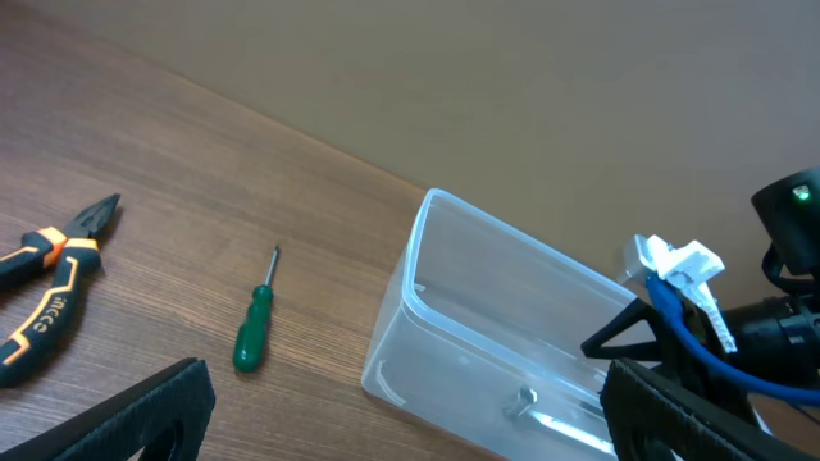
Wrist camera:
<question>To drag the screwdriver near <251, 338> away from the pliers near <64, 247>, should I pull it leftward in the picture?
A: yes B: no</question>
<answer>B</answer>
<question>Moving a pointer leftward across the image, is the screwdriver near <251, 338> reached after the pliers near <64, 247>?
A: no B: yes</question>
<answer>A</answer>
